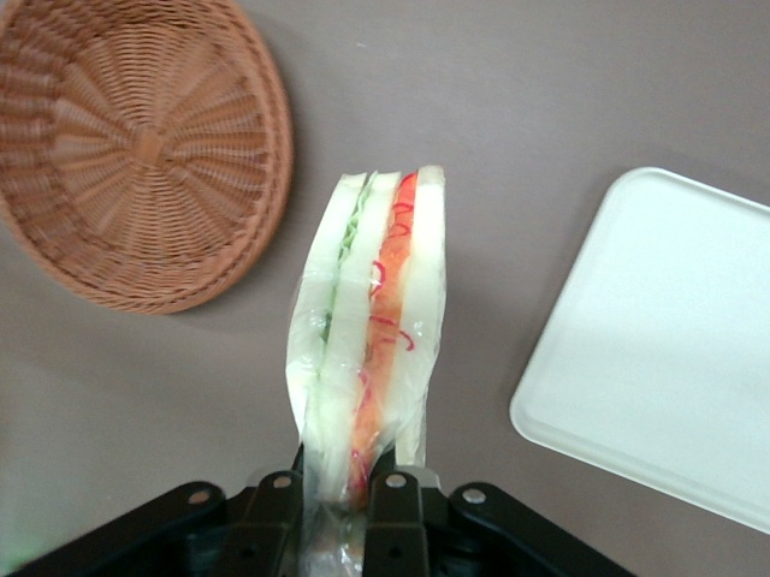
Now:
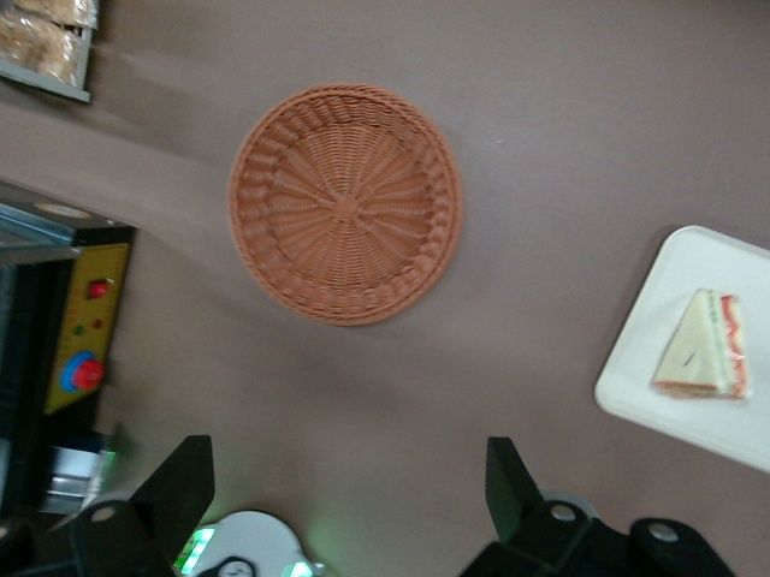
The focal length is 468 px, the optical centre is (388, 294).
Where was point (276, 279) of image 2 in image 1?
[59, 253]
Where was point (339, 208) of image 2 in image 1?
[140, 149]
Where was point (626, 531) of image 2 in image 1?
on the gripper
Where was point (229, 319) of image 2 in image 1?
[27, 304]
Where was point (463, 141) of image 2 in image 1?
[309, 45]
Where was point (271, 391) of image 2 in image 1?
[89, 398]
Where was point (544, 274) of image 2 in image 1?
hidden
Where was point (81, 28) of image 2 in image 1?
out of view
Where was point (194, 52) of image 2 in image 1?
out of view
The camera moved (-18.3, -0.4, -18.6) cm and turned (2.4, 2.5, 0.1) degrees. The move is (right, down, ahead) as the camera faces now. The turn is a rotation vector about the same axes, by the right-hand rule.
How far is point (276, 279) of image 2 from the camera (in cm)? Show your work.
Same point in image 1: (59, 253)
Lens distortion: small
With the camera's turn undone = (59, 253) rotated by (-2.4, -2.5, -0.1) degrees = (28, 272)
Parallax in x = 28 − 276 = -248 px
Pixels from centre = 28 − 388 = -360 px
Depth = (focal length × move right − pixels from centre × move ahead) / parallax = (468 × (-18.3) − (-360) × (-18.6)) / (-248) = (-8564.4 − 6696) / (-248) = -15260.4 / (-248) = 61.5 cm
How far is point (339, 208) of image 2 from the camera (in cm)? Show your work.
Same point in image 1: (140, 149)
Lens distortion: small
With the camera's turn undone = (140, 149) rotated by (-2.4, -2.5, -0.1) degrees = (116, 167)
Parallax in x = 116 − 339 = -223 px
Pixels from centre = 116 − 388 = -272 px
Depth = (focal length × move right − pixels from centre × move ahead) / parallax = (468 × (-18.3) − (-272) × (-18.6)) / (-223) = (-8564.4 − 5059.2) / (-223) = -13623.6 / (-223) = 61.1 cm
